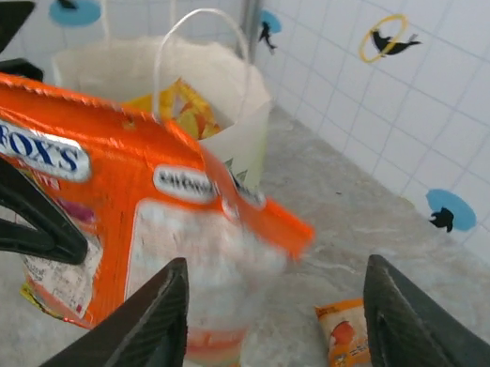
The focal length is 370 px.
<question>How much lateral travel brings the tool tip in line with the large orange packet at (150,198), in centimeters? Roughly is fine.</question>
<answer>4 centimeters left</answer>
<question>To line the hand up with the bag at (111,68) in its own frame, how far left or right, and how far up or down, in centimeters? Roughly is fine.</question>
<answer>18 centimeters left, 3 centimeters down</answer>
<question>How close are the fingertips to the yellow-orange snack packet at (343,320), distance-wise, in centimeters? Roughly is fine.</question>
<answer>39 centimeters</answer>
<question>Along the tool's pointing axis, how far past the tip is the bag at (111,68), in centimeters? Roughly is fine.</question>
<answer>33 centimeters</answer>
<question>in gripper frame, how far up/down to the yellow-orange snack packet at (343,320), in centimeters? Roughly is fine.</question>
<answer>31 centimeters down</answer>
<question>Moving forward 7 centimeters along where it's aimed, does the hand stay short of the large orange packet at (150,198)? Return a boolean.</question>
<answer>False</answer>
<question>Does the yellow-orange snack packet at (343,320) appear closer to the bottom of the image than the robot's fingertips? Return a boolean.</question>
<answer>True</answer>
